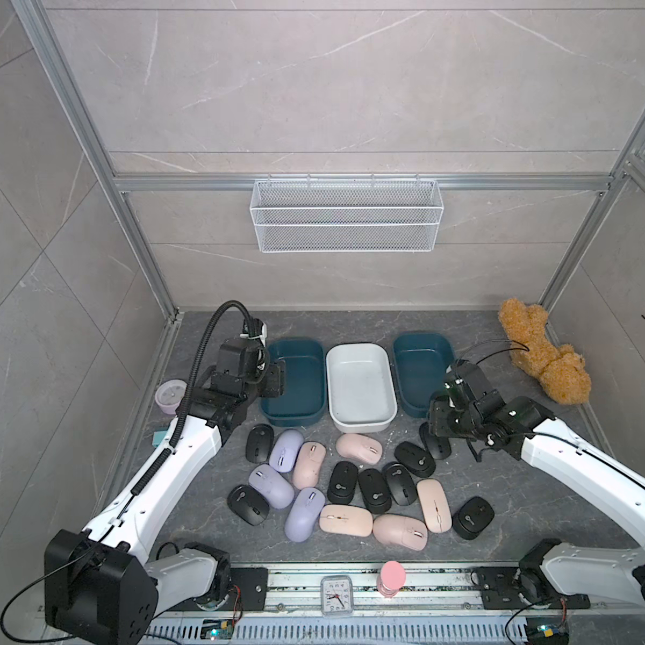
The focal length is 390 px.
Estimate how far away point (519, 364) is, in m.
1.07
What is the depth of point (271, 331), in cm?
118.0
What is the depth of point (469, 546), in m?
0.80
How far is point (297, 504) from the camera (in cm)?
82.8
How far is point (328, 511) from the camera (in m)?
0.83
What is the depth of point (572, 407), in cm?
101.0
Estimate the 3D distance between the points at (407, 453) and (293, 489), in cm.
27.3
